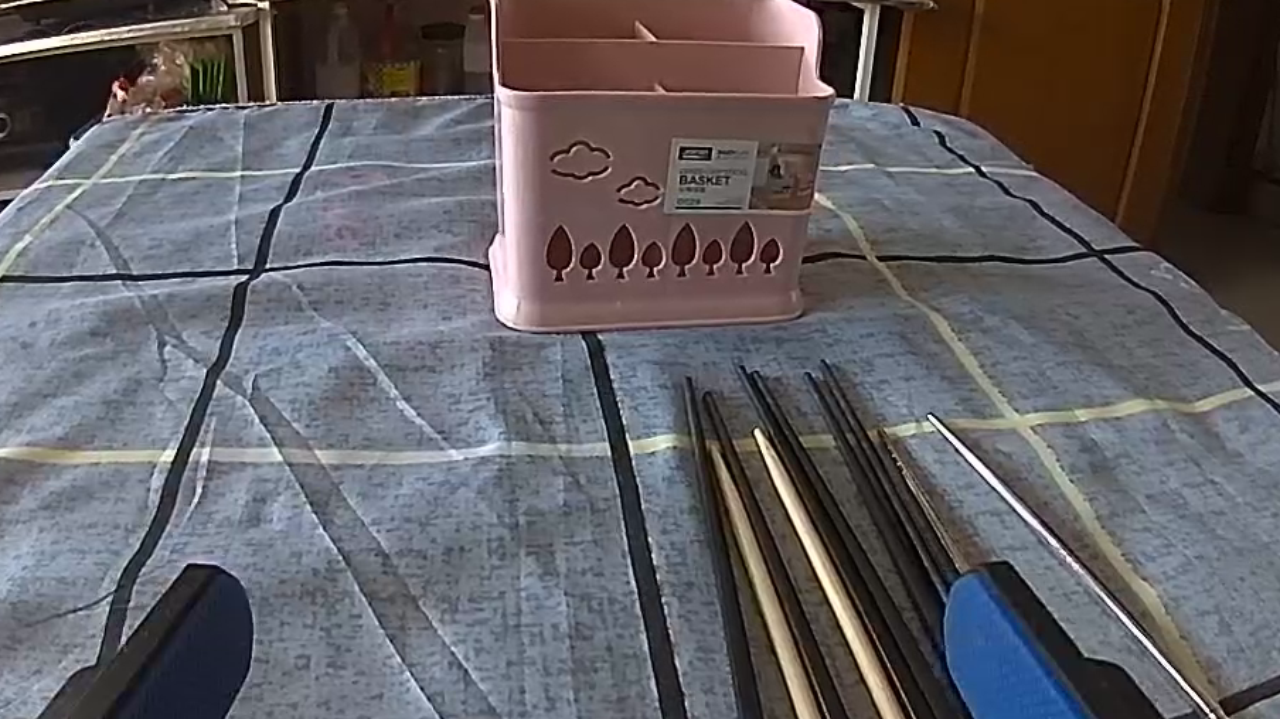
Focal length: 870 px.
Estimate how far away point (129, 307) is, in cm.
38.1
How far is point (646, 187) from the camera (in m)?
0.372
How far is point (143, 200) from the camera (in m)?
0.507
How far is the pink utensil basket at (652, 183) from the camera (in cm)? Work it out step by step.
Physical span ≈ 14.1 cm
Edges: (499, 159), (820, 159)
Apparent span = 820 - 499 = 321 px
Distance = focal length × physical span / apparent span = 870 × 14.1 / 321 = 38.2 cm
